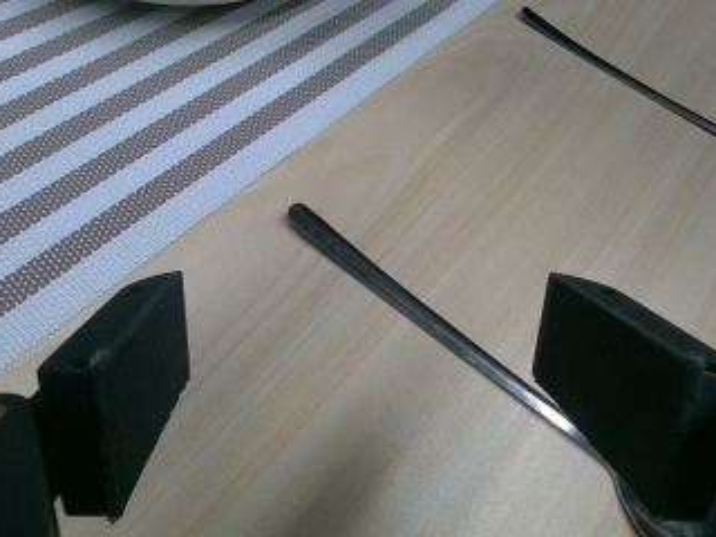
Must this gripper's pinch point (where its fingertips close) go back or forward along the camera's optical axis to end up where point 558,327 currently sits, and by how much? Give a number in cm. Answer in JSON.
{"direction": "back", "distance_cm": 1.8}

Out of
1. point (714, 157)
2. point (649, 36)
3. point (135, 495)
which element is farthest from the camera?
point (649, 36)

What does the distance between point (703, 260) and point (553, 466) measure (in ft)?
0.38

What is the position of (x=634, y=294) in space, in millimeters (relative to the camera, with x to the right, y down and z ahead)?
(105, 10, 193)

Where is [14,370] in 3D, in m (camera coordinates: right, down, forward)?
(-0.101, 0.030, 0.134)

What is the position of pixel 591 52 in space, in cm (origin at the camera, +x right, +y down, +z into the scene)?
(12.5, -11.6, 27.0)

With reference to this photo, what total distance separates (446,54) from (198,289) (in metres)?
0.17

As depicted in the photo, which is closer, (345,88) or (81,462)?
(81,462)

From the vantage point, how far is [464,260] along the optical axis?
18.5 cm

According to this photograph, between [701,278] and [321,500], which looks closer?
[321,500]

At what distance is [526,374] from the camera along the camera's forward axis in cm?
16.7

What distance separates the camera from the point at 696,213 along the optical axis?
0.22m

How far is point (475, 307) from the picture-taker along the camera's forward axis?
6.94 inches

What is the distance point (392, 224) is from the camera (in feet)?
0.61

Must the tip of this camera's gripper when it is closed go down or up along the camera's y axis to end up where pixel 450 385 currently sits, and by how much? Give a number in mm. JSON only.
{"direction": "down", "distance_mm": 30}

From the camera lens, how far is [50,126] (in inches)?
7.02

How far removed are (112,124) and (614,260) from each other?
0.674ft

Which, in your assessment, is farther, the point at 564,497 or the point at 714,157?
the point at 714,157

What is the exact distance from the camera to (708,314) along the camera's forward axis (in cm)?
19.5

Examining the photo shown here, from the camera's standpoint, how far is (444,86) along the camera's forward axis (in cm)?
23.3

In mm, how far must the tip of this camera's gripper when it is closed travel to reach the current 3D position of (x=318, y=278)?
57

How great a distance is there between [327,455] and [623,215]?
16.0 cm

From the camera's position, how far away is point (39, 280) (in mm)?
148

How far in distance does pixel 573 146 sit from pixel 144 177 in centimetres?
18.7

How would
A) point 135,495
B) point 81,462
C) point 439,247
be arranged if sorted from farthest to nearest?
point 439,247 → point 135,495 → point 81,462

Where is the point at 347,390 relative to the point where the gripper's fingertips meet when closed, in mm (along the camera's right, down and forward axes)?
(-4, 30, 38)

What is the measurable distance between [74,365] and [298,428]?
0.09 m
